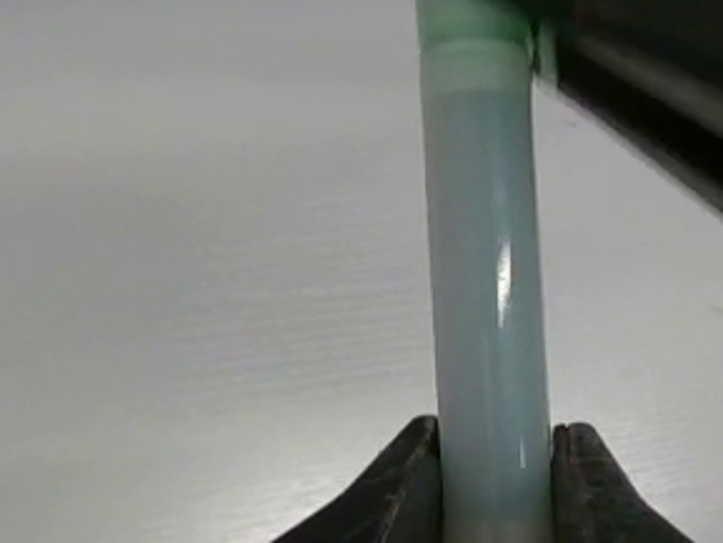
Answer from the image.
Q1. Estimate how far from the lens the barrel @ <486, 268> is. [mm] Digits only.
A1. 125

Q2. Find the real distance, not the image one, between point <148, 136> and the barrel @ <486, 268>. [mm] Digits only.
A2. 280

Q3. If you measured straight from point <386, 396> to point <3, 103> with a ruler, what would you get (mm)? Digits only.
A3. 175

